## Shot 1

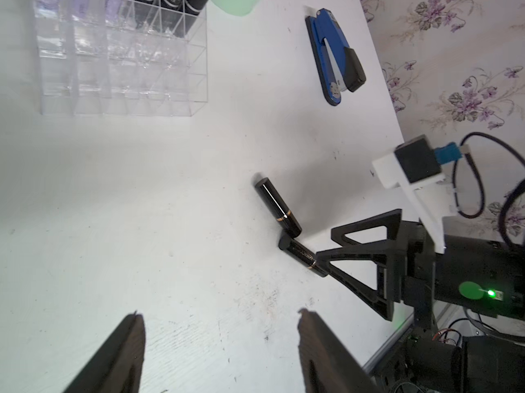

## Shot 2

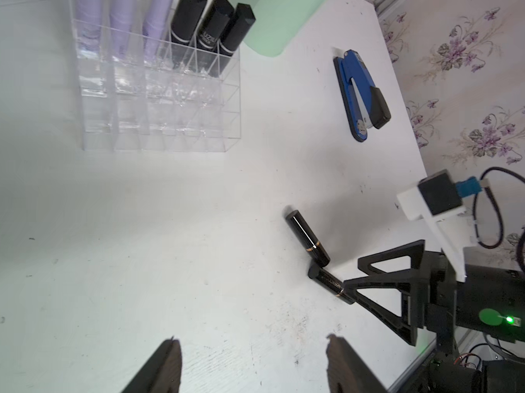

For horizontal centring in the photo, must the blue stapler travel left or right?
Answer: left
